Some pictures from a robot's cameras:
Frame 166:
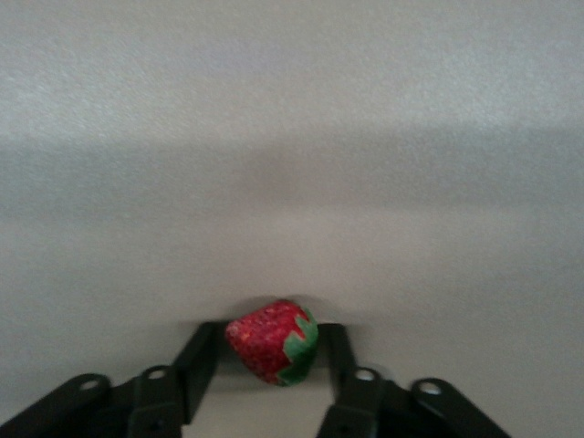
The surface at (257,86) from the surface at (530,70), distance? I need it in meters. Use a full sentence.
Between the surface at (257,86) and the surface at (530,70), the distance is 0.098 metres.
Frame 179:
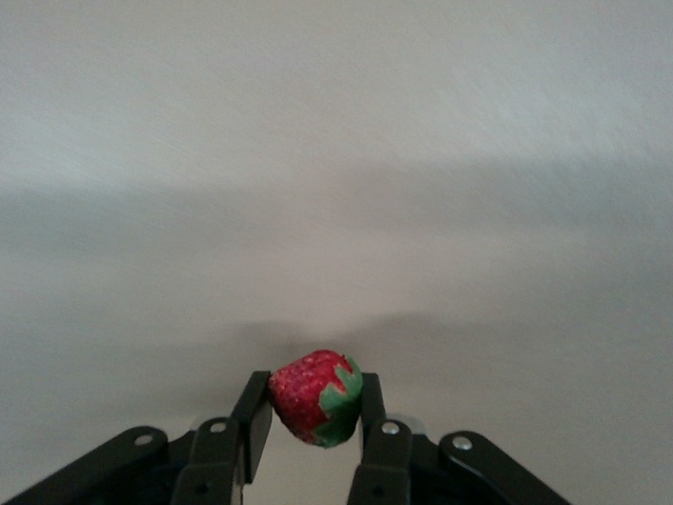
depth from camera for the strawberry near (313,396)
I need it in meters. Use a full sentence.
Measured from the camera, the strawberry near (313,396) is 0.133 metres away.
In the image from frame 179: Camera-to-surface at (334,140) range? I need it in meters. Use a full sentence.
The surface at (334,140) lies at roughly 0.178 metres from the camera.
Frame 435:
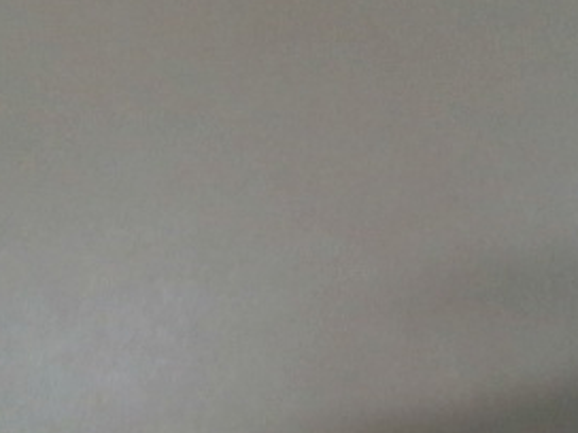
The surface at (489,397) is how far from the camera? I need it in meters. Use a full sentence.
Measured from the camera, the surface at (489,397) is 0.406 metres away.
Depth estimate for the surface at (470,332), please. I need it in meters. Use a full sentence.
The z-distance from the camera to the surface at (470,332) is 0.411 metres.
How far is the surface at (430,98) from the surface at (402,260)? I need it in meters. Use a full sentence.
The surface at (430,98) and the surface at (402,260) are 0.082 metres apart.
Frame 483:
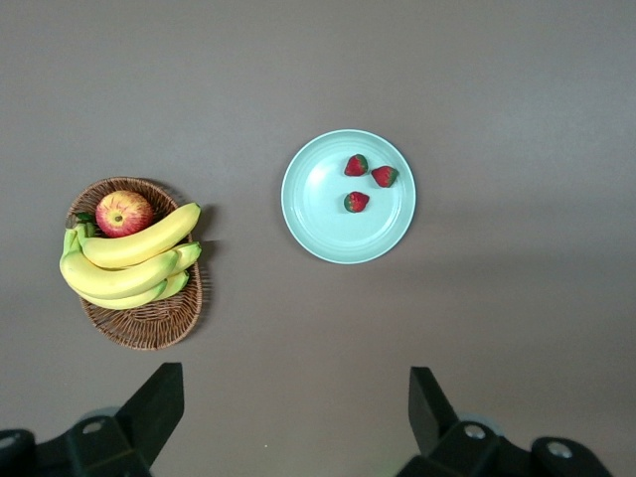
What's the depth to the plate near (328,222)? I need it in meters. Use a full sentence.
The image puts the plate near (328,222) at a depth of 0.601 metres.
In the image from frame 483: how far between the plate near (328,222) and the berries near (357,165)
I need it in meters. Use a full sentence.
The direct distance between the plate near (328,222) and the berries near (357,165) works out to 0.100 metres.
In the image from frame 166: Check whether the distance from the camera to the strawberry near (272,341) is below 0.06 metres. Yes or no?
no
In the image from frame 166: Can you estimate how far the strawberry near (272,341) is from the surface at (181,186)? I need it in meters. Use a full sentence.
distance from the surface at (181,186) to the strawberry near (272,341) is roughly 0.068 metres
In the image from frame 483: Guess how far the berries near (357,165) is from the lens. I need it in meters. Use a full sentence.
The distance from the camera to the berries near (357,165) is 0.555 metres.
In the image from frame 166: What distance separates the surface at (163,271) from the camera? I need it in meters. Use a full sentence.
The surface at (163,271) sits 0.143 metres from the camera.
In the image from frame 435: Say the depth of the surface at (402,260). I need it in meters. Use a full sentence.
The distance from the camera to the surface at (402,260) is 0.418 metres.
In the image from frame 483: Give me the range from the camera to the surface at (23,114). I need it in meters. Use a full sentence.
The surface at (23,114) lies at roughly 0.603 metres from the camera.
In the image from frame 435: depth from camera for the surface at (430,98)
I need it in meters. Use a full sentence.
The surface at (430,98) has a depth from the camera of 0.428 metres.
